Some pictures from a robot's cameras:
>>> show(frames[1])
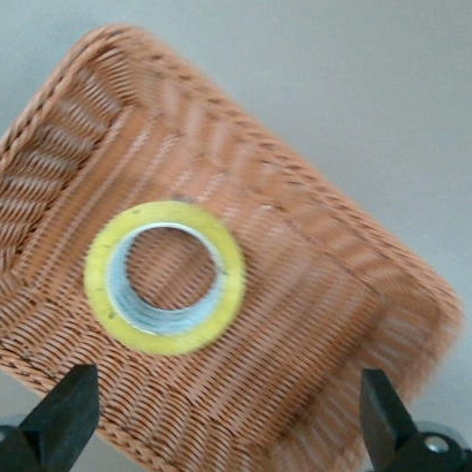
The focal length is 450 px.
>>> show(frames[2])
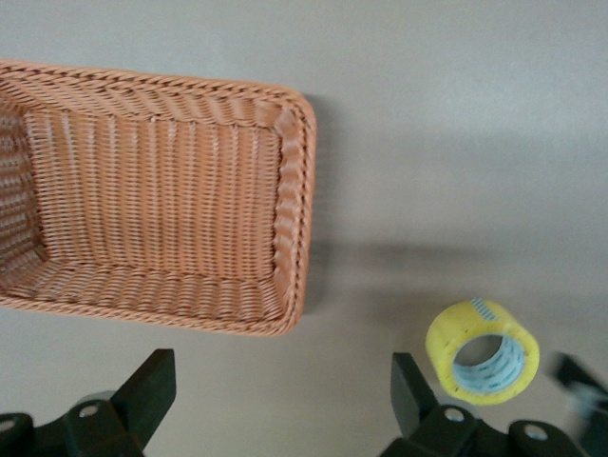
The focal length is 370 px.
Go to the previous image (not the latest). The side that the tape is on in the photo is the left.
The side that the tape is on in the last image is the right.
